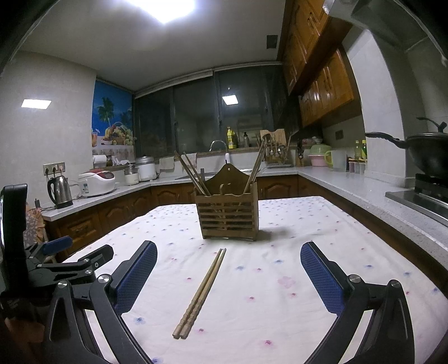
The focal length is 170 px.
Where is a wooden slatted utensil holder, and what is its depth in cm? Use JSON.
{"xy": [229, 212], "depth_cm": 40.7}
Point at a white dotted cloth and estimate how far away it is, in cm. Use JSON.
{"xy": [263, 311], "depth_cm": 18.6}
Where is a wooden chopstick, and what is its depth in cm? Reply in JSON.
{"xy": [201, 300], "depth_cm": 21.9}
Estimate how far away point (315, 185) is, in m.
0.922
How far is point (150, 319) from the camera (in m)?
0.174
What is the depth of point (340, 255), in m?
0.267
